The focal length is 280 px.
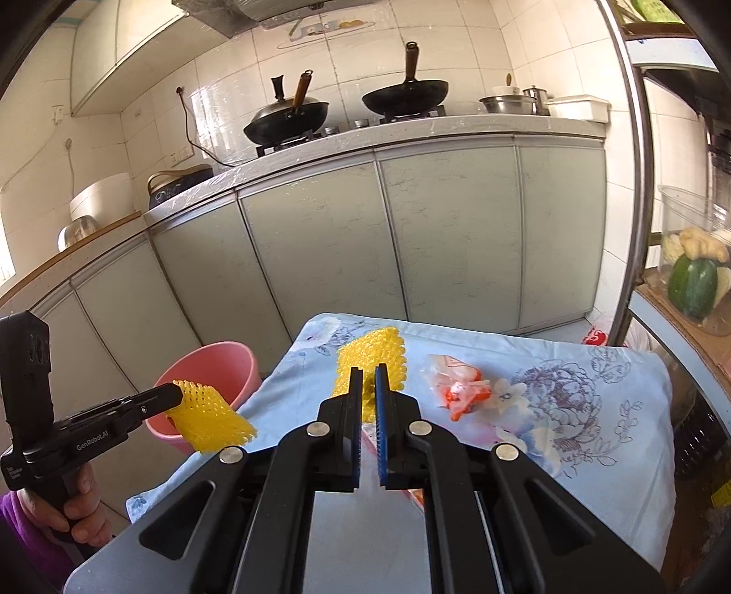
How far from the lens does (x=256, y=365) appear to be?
1.312 feet

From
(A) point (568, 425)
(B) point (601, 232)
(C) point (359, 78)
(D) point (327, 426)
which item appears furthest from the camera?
(C) point (359, 78)

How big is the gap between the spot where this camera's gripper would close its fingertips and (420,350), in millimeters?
235

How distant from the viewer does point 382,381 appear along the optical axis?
0.355ft

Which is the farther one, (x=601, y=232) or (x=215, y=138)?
(x=215, y=138)

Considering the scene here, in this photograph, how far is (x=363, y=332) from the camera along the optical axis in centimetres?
39.7

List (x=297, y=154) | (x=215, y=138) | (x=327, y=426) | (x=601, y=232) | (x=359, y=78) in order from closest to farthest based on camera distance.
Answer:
(x=327, y=426)
(x=297, y=154)
(x=601, y=232)
(x=359, y=78)
(x=215, y=138)

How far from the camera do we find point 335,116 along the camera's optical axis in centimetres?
105.7

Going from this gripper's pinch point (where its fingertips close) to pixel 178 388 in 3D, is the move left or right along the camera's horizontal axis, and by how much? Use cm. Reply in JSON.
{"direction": "left", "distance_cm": 15.1}

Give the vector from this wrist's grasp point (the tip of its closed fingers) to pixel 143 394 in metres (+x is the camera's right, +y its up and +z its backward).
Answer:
(-0.167, -0.033, -0.024)

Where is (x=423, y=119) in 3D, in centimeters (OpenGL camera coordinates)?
(14.4, 45.3, -58.8)

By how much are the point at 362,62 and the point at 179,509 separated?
1.415 meters

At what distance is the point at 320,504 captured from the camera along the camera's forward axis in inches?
8.24

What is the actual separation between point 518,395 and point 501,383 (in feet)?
0.083

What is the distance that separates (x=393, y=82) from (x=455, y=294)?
96.8 centimetres

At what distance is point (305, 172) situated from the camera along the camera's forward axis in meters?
0.671

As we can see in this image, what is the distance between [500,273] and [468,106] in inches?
32.83

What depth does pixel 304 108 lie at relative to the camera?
0.732 metres

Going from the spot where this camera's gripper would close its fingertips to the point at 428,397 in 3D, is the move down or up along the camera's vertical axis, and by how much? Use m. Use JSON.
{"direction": "down", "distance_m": 0.071}

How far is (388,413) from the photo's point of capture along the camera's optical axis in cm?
8.8

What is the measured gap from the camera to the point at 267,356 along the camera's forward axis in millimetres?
981

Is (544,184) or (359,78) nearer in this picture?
(544,184)

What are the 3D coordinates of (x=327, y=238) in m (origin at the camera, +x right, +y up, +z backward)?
(-0.107, 0.173, -0.764)

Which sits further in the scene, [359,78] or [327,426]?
[359,78]

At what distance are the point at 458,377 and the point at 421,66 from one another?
1.317 meters

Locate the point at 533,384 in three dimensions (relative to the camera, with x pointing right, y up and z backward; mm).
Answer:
(187, -93, -264)

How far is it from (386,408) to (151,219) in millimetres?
983
